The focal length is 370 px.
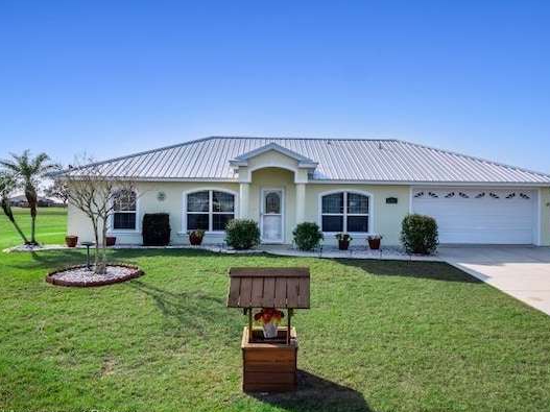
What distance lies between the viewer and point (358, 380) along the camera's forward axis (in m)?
4.40

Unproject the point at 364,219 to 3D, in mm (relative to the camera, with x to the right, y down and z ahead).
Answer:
(3613, 546, 14933)

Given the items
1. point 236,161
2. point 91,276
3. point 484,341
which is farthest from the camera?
point 236,161

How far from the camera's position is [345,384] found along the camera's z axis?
14.2 ft

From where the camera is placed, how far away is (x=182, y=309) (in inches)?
272

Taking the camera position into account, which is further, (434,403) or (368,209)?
(368,209)

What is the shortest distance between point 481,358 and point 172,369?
4066 mm

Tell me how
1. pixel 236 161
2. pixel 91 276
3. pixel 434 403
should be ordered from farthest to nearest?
pixel 236 161
pixel 91 276
pixel 434 403

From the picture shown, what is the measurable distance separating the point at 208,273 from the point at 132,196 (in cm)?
611

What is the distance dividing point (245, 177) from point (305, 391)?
10509 mm

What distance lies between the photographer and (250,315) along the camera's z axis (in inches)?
170

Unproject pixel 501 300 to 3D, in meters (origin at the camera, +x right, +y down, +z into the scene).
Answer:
(4.62, 1.94, 7.54)

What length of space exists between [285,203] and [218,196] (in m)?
2.71

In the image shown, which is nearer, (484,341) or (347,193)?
(484,341)

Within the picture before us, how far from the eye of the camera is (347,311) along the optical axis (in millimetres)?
6905

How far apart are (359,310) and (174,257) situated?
6.77 m

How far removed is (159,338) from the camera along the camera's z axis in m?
5.64

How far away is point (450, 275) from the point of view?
384 inches

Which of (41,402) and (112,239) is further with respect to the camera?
(112,239)

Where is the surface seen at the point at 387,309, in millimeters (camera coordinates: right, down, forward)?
(2137, 1957, 7037)

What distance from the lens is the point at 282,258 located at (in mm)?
11929

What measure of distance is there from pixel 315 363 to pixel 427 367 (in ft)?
4.64

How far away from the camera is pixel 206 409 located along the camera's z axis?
3818mm
